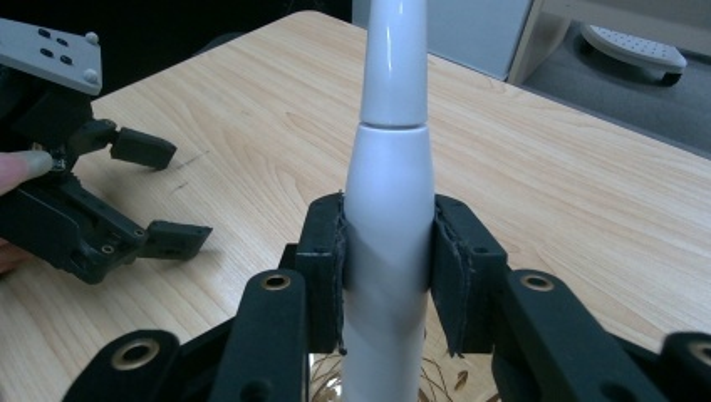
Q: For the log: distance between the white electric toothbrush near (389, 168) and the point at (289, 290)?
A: 1.4 in
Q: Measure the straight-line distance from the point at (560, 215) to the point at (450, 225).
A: 8.4 in
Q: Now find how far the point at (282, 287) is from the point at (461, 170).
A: 9.8 in
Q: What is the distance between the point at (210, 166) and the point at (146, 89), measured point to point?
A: 5.8 in
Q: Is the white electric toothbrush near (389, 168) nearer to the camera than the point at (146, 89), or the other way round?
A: the white electric toothbrush near (389, 168)
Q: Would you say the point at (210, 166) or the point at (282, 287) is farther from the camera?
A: the point at (210, 166)
